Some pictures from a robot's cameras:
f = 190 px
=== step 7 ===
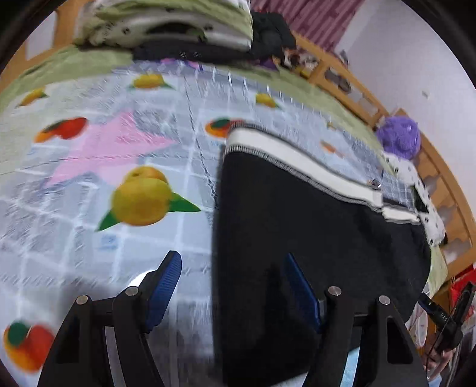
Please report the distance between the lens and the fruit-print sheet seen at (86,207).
0.111 m
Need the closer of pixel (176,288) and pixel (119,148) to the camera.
Pixel (176,288)
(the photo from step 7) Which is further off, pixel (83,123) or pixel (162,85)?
Pixel (162,85)
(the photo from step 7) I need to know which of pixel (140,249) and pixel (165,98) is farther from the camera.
Pixel (165,98)
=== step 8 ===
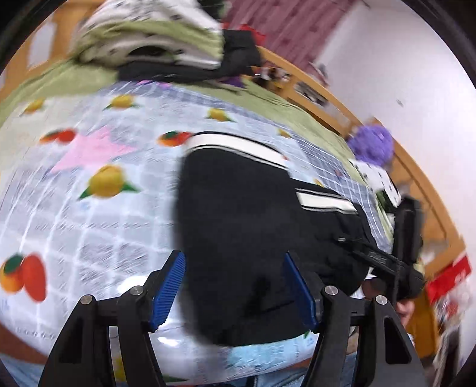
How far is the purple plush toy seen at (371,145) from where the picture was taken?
1.083 m
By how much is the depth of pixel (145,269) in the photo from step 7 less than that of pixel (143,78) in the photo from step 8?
0.336 m
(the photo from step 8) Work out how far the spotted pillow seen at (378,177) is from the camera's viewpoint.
0.969 m
